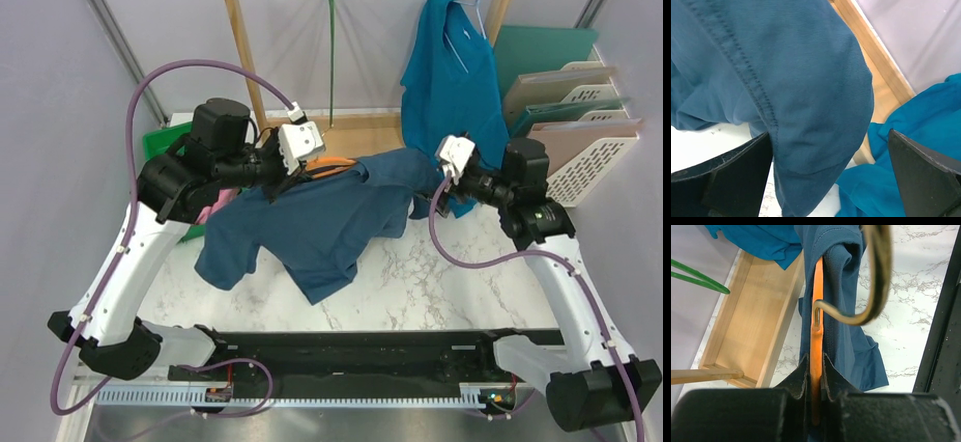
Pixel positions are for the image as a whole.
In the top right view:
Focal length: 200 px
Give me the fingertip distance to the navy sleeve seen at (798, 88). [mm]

~53 mm

